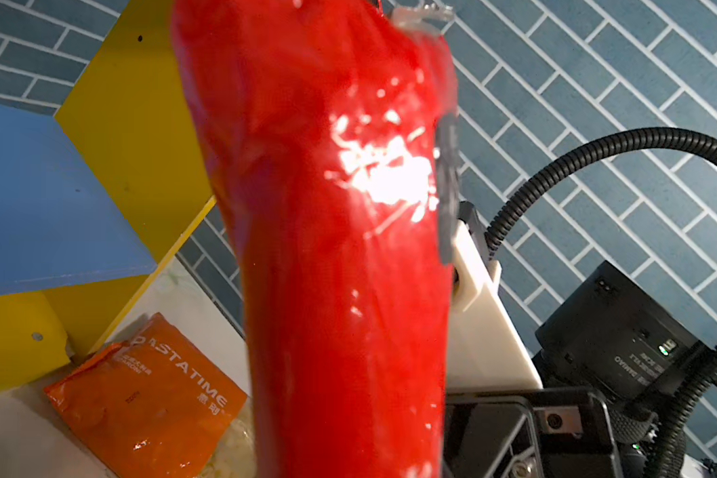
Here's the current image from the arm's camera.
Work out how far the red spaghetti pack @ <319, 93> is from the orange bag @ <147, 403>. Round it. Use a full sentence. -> Going straight from the red spaghetti pack @ <319, 93> to the orange bag @ <147, 403> covers 48 cm.
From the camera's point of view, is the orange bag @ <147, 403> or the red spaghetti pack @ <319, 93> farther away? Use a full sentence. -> Looking at the red spaghetti pack @ <319, 93> and the orange bag @ <147, 403>, the one further back is the orange bag.
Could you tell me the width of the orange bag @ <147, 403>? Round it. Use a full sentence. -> The orange bag @ <147, 403> measures 15 cm across.
